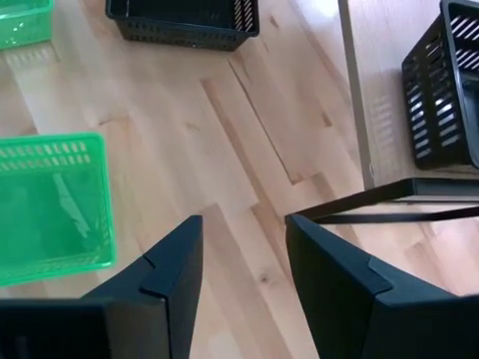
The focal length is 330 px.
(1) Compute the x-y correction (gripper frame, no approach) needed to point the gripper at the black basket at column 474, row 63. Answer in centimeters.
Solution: The in-plane displacement from the gripper axis to the black basket at column 474, row 63 amounts to 18.4 centimeters right and 5.2 centimeters up.
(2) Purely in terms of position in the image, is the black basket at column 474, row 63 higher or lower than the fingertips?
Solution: The black basket at column 474, row 63 is higher in the image.
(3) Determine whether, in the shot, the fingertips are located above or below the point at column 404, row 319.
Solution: In the shot, the fingertips are above the point at column 404, row 319.
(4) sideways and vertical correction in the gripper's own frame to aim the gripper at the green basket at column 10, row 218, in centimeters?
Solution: Move the gripper 20.5 centimeters left and 8.2 centimeters down.
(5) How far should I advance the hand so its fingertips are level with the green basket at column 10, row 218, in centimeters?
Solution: 17.0 centimeters or so.
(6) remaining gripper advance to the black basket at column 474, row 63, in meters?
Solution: 0.170 meters.
